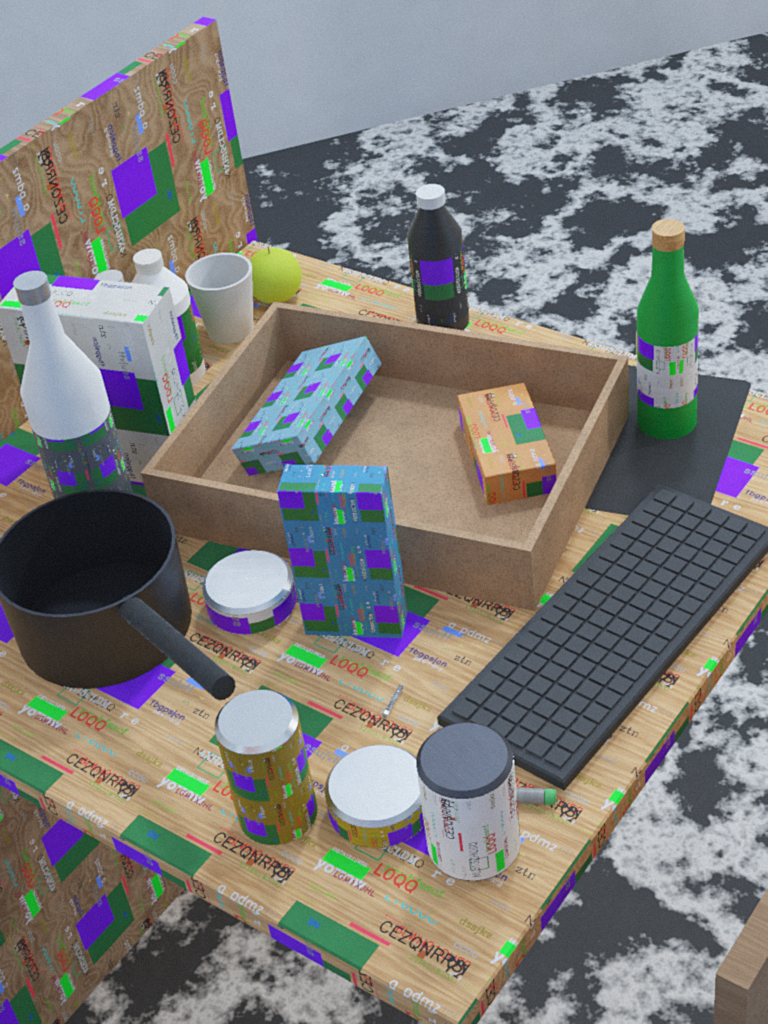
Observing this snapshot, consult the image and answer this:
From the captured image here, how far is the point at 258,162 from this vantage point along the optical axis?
4.002 metres

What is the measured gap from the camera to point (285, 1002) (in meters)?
2.242

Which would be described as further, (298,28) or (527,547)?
(298,28)

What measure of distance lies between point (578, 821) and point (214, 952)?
1.132 m

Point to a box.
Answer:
(344,549)

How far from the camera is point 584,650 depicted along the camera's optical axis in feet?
4.726

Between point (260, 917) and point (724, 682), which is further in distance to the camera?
point (724, 682)

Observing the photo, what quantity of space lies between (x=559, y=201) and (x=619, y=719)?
250.2 cm

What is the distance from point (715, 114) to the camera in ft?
12.917

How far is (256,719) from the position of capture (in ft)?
4.187

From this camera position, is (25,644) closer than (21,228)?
Yes

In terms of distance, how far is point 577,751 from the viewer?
53.41 inches

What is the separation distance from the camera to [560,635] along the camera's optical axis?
4.768 ft

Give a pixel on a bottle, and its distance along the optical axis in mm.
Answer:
[437, 263], 1778 mm

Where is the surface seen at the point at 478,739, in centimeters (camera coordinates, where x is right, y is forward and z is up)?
(7.2, 125.3, -17.3)

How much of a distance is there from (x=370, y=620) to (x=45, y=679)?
0.303 meters

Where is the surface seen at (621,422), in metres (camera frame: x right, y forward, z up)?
(0.242, 1.678, 0.091)

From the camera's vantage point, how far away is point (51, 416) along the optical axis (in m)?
1.509

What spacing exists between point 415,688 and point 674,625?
235mm
